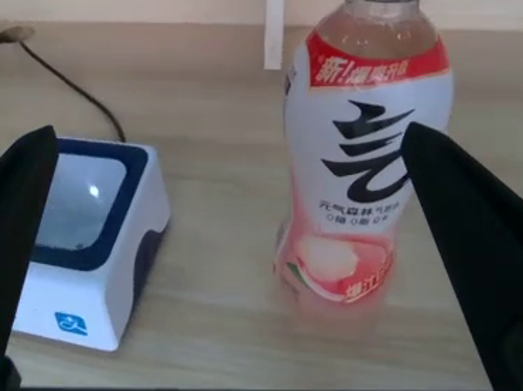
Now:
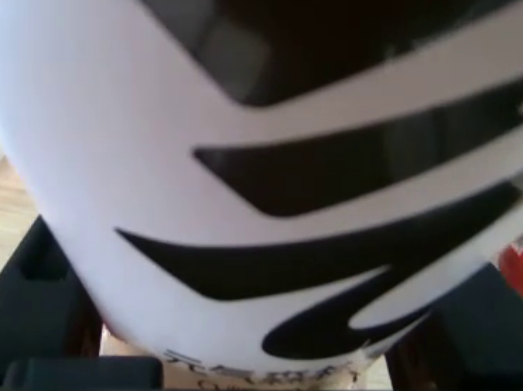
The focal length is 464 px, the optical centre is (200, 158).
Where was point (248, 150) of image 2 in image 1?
moved
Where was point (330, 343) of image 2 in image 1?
on the gripper
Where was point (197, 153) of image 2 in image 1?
moved
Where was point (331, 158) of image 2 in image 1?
moved
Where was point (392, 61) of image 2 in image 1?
moved
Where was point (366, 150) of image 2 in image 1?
moved
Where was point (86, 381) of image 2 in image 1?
on the gripper
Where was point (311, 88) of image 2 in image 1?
moved
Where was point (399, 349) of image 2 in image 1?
on the gripper
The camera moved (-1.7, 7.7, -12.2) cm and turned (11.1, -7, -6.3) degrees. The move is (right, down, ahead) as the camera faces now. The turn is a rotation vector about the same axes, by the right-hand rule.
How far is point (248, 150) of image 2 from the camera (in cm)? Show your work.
Same point in image 1: it moved, so can't triangulate
Depth by eye ≈ 4.4 cm
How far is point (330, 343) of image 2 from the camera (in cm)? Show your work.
Same point in image 1: it moves with the camera, so can't triangulate
Depth by eye ≈ 7.0 cm
